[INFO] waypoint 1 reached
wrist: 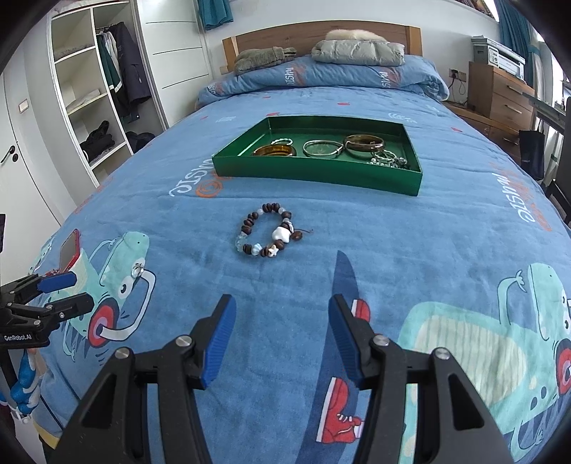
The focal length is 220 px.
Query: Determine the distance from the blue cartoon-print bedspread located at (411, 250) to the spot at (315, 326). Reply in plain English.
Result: About 114 mm.
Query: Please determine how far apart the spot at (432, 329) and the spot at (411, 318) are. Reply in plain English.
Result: My estimate is 21 mm.
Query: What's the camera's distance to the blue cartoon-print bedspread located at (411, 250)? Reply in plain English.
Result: 181 mm.
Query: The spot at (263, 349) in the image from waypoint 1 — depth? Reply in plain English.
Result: The spot at (263, 349) in the image from waypoint 1 sits about 148 mm away.
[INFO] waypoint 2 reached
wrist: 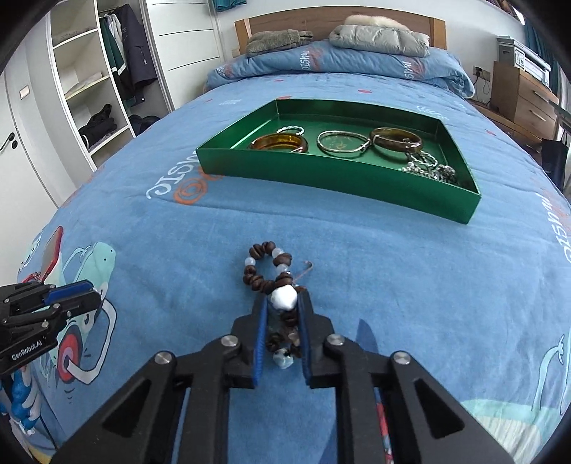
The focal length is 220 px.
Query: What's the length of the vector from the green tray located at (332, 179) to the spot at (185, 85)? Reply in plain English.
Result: About 1594 mm.
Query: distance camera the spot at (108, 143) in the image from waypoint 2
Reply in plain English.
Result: That's 1067 mm.
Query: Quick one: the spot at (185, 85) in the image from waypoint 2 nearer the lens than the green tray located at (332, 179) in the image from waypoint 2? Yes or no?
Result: no
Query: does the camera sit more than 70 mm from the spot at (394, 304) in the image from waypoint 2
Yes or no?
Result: yes
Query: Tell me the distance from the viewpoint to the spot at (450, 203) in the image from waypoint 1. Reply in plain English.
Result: It's about 217 mm away.
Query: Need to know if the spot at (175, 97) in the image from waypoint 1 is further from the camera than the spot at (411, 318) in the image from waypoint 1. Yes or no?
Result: yes
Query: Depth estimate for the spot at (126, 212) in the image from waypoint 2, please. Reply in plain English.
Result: Around 239 mm.
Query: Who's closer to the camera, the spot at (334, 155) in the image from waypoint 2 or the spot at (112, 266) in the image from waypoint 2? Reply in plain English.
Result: The spot at (112, 266) in the image from waypoint 2 is nearer.
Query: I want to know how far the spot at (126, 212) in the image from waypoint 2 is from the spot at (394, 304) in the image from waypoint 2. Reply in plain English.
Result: About 314 mm.
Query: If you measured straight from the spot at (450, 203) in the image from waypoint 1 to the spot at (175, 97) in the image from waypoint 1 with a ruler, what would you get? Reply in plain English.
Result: Somewhere around 1741 mm.
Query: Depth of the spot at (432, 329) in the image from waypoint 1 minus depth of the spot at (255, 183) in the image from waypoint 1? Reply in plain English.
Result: Roughly -166 mm.
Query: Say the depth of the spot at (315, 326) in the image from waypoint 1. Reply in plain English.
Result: Approximately 152 mm.
